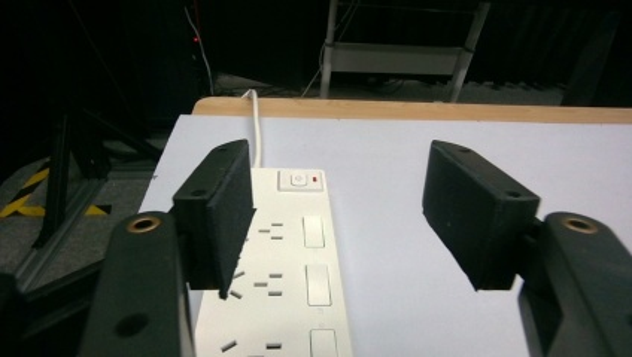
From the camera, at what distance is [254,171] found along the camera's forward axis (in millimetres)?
290

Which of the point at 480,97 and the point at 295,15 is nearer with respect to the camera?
the point at 295,15

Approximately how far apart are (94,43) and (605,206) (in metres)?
1.520

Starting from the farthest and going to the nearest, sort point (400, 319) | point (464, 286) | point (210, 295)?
point (464, 286)
point (400, 319)
point (210, 295)

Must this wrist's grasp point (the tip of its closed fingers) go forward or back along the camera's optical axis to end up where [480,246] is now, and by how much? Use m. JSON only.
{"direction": "back", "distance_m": 0.030}

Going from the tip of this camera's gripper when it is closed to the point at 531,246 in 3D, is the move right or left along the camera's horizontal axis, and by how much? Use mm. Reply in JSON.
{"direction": "right", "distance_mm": 40}

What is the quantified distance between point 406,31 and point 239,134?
2105 mm

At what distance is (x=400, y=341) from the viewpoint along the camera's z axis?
0.204 m

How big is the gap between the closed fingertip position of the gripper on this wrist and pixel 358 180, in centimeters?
22.4

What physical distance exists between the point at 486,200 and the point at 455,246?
19 millimetres

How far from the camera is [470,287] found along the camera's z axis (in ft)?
0.788

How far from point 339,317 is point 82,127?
1368 mm

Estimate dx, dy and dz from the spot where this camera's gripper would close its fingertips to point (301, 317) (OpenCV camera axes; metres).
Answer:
(-0.018, 0.077, 0.073)

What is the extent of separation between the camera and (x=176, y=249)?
65mm

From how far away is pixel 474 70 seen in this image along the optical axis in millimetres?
2511

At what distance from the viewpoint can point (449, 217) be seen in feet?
0.313

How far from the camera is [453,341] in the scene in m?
0.207

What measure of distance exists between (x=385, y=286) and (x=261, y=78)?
1951 mm

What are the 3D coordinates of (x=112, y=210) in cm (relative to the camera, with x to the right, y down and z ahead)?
(-76.2, 11.9, 120.3)

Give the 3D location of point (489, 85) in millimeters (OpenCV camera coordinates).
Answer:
(1403, -756, 2602)

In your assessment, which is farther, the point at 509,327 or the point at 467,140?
the point at 467,140

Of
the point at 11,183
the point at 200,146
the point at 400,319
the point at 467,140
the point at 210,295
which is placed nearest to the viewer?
the point at 210,295

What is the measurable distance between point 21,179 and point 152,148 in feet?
1.726

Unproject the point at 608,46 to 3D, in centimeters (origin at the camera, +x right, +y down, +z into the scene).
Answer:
(133.4, -60.3, 146.7)

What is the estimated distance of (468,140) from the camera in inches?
16.47

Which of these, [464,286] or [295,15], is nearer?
[464,286]

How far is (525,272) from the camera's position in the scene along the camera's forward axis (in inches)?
3.00
